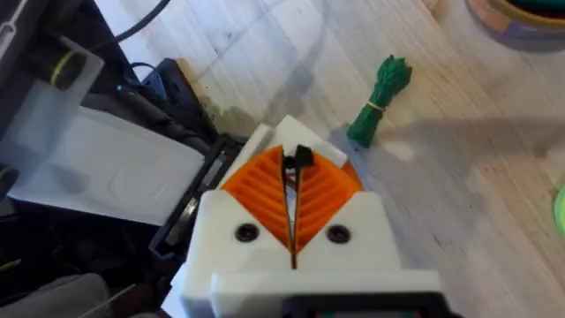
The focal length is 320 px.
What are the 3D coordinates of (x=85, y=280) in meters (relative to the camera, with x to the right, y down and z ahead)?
(-0.728, 0.456, 1.166)

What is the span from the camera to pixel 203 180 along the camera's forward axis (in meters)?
0.225

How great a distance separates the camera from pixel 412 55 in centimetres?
36.5

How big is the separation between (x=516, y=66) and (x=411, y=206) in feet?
0.587

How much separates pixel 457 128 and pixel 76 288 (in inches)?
49.51

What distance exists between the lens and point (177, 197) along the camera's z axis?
22.1 cm

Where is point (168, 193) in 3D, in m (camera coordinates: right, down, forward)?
(-0.079, 0.026, 0.215)

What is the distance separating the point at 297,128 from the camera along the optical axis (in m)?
0.228

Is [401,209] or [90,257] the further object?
[90,257]

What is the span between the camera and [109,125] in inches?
7.03

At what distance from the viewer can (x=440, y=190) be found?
35.5 centimetres

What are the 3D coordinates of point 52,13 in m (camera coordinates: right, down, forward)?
(-0.100, -0.060, 0.138)

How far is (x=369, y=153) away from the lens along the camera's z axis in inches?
15.02

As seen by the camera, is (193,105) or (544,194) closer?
(544,194)

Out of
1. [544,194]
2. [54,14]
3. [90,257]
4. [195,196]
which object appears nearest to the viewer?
[54,14]

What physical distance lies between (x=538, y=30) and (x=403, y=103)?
13.4cm

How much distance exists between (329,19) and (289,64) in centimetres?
7.3

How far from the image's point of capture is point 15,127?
151 millimetres

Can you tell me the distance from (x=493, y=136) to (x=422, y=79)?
9.5 centimetres

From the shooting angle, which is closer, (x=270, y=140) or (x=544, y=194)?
(x=270, y=140)

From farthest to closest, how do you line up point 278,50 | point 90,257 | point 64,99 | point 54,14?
point 90,257
point 278,50
point 64,99
point 54,14

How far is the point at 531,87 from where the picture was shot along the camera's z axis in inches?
12.80

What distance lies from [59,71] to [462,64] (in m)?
0.359
